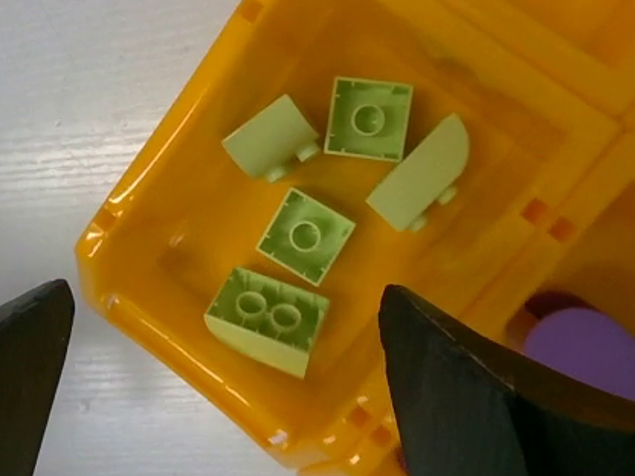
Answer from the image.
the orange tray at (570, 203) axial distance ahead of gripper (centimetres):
3.9
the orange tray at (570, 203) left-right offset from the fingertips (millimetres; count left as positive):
-103
